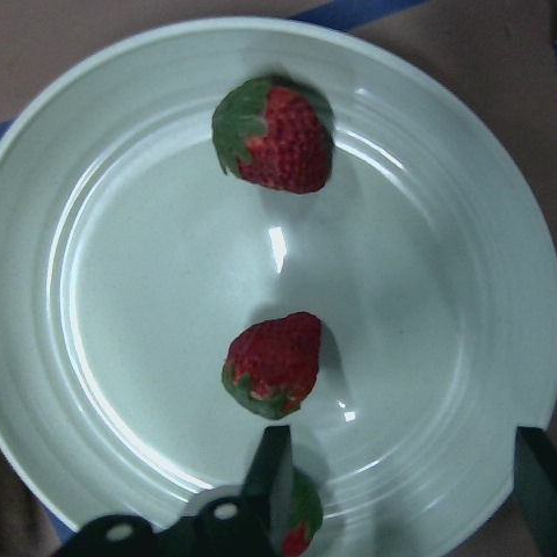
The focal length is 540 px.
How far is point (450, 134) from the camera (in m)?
0.164
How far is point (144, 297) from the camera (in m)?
0.194
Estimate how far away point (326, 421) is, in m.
0.205
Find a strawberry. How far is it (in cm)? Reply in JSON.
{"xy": [269, 370], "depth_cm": 17.5}
